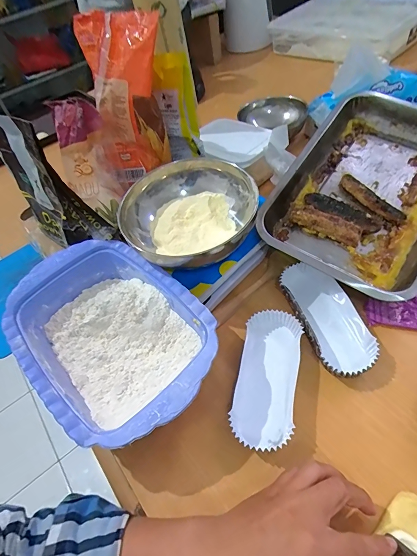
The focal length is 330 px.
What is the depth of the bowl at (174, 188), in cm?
41.9
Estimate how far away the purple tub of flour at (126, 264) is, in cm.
37.9
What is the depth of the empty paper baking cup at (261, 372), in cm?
35.3
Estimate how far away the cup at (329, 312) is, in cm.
38.4
